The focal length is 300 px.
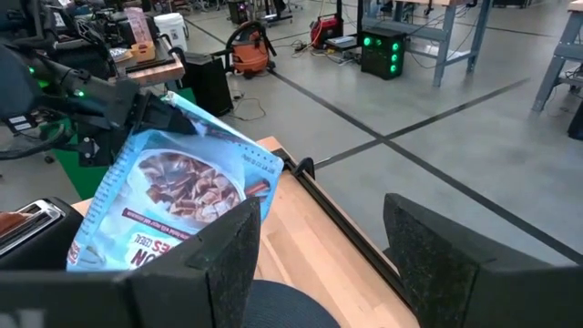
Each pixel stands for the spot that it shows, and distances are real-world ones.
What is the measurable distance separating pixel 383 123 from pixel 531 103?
146.8 centimetres

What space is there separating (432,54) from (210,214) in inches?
148.09

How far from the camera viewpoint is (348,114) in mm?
3079

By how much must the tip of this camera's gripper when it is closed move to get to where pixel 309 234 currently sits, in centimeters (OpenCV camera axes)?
(3.0, 13.7, 54.5)

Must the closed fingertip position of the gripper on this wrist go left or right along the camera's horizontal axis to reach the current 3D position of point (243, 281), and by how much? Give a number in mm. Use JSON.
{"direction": "left", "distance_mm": 24}

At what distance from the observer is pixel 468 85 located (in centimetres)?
333.6

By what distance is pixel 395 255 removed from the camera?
95mm

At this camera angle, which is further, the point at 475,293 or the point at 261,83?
the point at 261,83

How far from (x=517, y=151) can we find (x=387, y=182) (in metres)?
1.085

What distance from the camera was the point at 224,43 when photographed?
485.6 centimetres

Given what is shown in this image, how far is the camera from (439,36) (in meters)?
3.210

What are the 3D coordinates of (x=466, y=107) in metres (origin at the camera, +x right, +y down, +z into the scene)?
(1.755, -0.569, 2.931)

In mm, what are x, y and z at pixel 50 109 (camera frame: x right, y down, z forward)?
(-283, -64, 346)

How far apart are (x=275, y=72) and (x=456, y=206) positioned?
10.745 feet

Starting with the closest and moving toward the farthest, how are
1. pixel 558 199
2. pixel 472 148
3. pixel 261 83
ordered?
pixel 558 199 → pixel 472 148 → pixel 261 83

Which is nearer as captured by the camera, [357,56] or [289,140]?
[289,140]

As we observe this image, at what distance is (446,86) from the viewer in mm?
3384

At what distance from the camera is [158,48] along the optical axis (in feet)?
7.570

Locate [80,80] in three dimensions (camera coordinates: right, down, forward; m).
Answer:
(-0.249, -0.099, 0.348)

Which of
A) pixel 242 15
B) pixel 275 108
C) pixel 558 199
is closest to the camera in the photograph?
pixel 558 199

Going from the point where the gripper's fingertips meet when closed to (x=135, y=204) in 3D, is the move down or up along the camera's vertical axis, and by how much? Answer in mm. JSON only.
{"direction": "down", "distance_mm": 38}

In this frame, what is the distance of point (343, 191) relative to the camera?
82.78 inches

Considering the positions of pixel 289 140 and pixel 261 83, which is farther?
pixel 261 83

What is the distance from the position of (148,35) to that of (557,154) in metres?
3.172

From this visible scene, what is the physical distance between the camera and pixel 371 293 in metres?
0.527

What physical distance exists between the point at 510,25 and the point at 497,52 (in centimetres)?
147.5

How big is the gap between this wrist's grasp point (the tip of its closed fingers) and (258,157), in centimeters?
35.6
